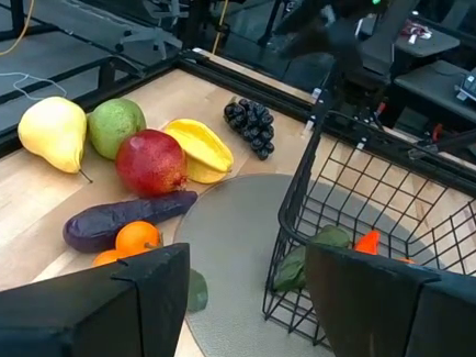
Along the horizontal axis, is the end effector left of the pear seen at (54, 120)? no
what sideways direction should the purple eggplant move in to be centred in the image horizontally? right
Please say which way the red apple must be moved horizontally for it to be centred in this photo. right
